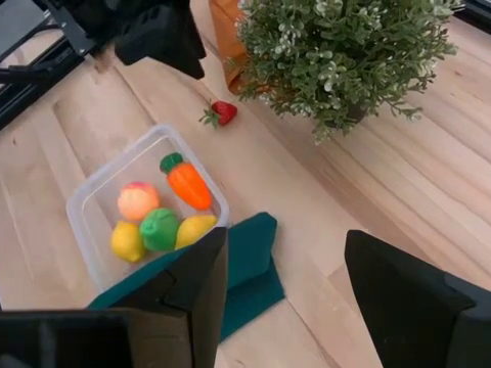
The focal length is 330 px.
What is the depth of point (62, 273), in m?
0.454
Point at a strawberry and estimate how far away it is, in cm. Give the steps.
Pixel: (220, 113)
Endpoints: (206, 108), (231, 118)
Apparent size = sqrt((231 - 206)^2 + (118 - 108)^2) = 27 px
Physical size: about 3.9 cm
Distance from the camera = focal length * physical size / apparent size = 330 * 3.9 / 27 = 47.7 cm
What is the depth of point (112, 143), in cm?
52.2
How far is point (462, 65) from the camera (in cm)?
39.6
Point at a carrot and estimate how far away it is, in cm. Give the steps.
Pixel: (186, 183)
Endpoints: (167, 155), (205, 208)
Apparent size = sqrt((205 - 167)^2 + (208 - 155)^2) = 65 px
Physical size: about 8.4 cm
Distance from the camera = focal length * physical size / apparent size = 330 * 8.4 / 65 = 42.6 cm
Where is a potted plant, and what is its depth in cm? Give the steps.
Pixel: (346, 46)
Endpoints: (239, 71), (433, 71)
Apparent size = 433 - 239 = 194 px
Physical size: about 16.3 cm
Distance from the camera = focal length * physical size / apparent size = 330 * 16.3 / 194 = 27.7 cm
